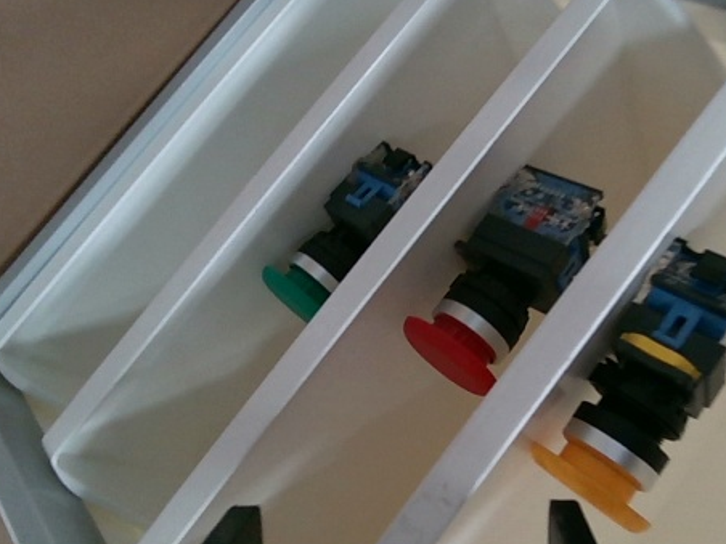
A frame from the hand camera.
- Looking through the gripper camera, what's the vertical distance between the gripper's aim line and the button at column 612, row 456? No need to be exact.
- Up 17 mm.
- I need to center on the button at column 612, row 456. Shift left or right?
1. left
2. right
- 2
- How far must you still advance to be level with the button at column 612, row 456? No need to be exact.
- 8 mm.
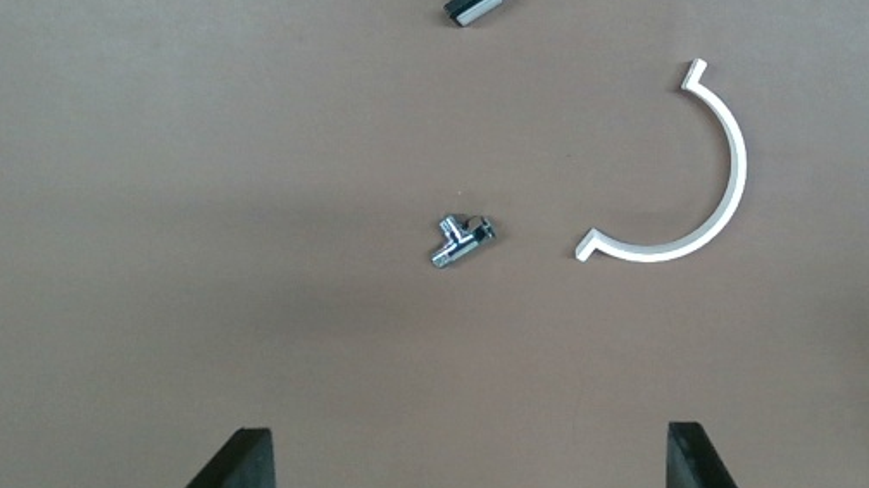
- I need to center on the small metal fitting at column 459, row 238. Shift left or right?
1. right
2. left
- 2
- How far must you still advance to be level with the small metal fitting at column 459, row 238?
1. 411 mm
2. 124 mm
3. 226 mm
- 1
